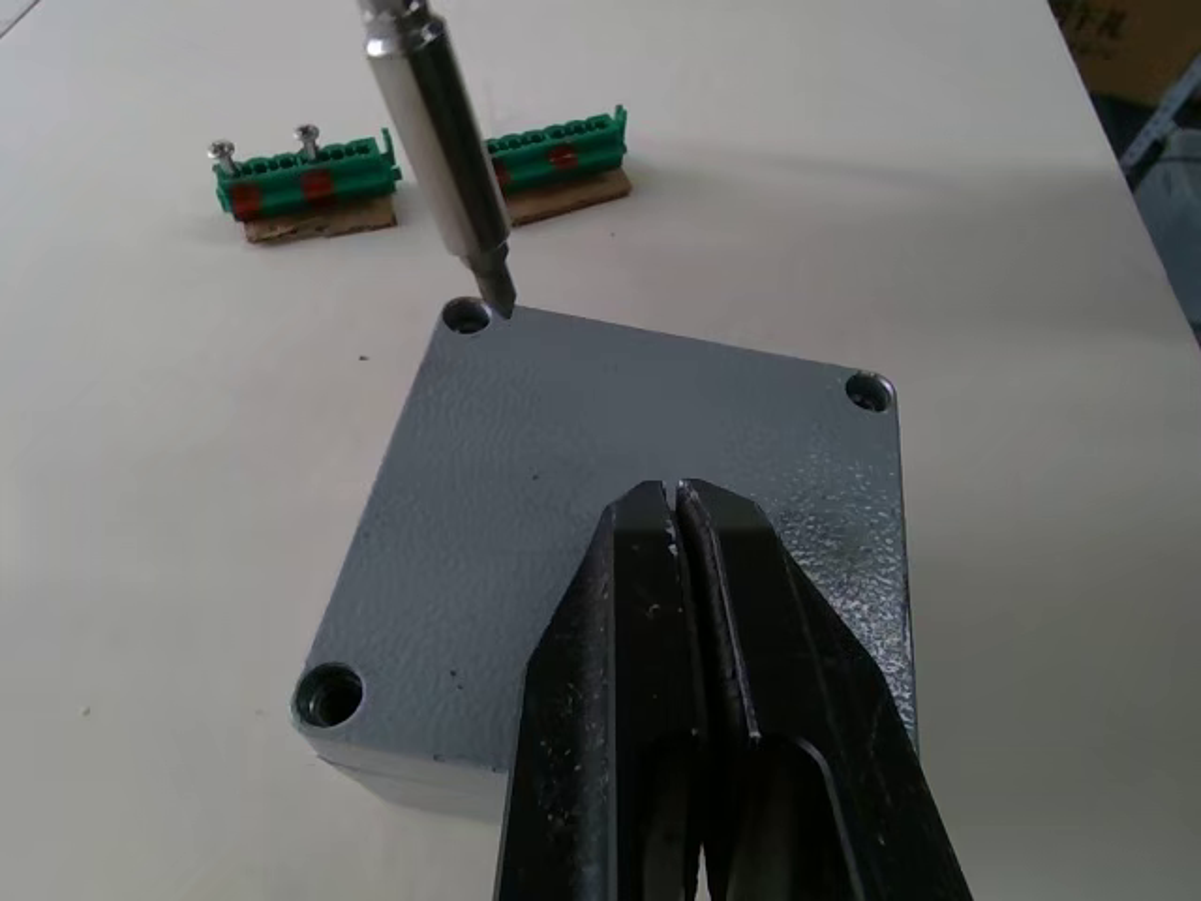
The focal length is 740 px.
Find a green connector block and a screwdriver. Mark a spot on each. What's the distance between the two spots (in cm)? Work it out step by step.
Green connector block: pixel (289, 183), depth ≈ 20.2 cm
Screwdriver: pixel (410, 55), depth ≈ 7.1 cm
Offset in the image plane ≈ 7.6 cm
Depth offset = 20.2 − 7.1 = 13.1 cm
Total distance = √(offset in the image plane² + depth offset²) = √(7.6² + 13.1²) = 15.1 cm
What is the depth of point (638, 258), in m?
0.21
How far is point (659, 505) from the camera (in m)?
0.09
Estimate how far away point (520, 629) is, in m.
0.10
